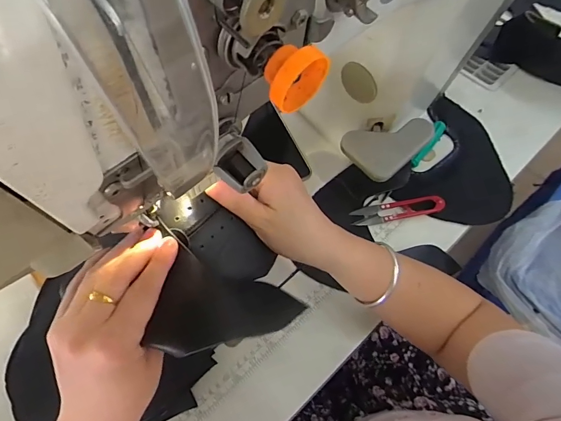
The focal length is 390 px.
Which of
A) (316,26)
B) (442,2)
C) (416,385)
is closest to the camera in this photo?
(316,26)

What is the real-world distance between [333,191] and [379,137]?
96 millimetres

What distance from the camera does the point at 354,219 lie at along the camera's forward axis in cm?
49.4

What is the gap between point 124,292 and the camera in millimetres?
256

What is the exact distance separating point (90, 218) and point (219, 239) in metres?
0.149

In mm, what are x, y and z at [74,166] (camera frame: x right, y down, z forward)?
(-71, -15, 133)

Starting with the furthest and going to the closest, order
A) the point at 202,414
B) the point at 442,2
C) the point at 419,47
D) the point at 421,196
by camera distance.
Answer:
the point at 421,196, the point at 202,414, the point at 419,47, the point at 442,2

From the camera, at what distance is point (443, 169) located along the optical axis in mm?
521

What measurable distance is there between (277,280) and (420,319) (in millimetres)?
176

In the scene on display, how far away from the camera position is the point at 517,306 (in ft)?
1.824

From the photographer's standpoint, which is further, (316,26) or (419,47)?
(419,47)

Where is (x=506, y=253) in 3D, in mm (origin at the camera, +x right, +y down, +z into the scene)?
(342, 65, 584)

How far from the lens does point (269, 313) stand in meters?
0.299

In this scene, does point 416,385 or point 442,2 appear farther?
point 416,385

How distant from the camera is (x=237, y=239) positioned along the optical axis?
0.318m

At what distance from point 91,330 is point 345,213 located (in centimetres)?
33.4

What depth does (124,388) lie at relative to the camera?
24.7 centimetres

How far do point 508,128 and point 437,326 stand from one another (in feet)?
1.097

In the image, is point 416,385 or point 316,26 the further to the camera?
point 416,385

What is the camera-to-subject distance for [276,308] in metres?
0.308

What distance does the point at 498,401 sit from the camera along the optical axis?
0.967 ft

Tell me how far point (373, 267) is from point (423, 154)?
0.251 metres

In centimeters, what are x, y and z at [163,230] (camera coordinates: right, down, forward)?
(-8.8, 1.5, 29.0)
